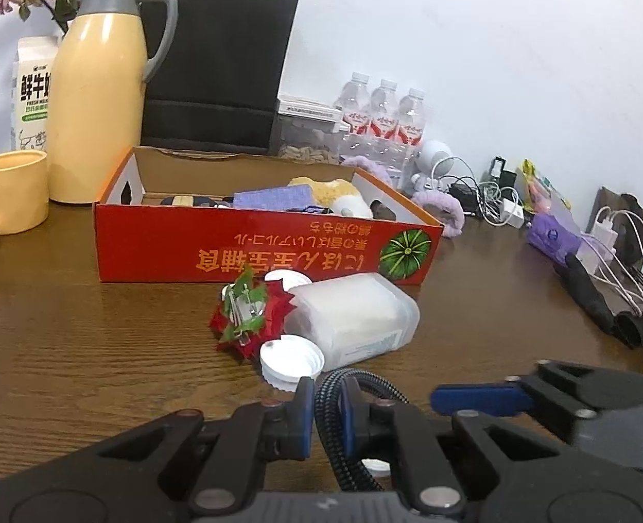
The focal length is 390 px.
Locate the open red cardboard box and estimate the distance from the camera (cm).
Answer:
[270, 251], 32.7 cm

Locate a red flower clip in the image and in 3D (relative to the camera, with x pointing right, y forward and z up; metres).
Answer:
[252,310], at (-0.045, 0.244, -0.031)

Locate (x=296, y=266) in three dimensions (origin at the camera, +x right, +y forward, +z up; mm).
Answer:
(-23, 344, -4)

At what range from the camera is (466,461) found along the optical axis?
7.5 centimetres

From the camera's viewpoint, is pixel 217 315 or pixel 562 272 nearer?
pixel 217 315

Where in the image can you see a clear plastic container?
[357, 315]

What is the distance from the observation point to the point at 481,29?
706mm

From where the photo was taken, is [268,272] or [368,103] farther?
[368,103]

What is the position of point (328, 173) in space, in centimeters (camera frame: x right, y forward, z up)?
(1.0, 55.1, 12.8)

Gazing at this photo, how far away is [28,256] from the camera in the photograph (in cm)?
29.7

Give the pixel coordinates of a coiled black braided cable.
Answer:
[339, 442]

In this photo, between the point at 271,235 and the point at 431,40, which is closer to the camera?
the point at 271,235

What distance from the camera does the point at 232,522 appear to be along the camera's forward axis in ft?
0.16

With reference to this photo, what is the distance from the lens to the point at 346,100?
707 millimetres

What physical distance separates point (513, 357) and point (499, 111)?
0.72m

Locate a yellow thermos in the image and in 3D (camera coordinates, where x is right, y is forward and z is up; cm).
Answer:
(97,91), at (-26.9, 37.5, 21.0)

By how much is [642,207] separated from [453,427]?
63.49 inches

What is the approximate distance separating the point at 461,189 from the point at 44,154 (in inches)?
30.86

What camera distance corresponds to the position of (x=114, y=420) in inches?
6.99

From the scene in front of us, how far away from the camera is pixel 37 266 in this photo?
0.29m

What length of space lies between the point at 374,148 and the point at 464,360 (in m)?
0.53

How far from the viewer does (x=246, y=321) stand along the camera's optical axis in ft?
0.78
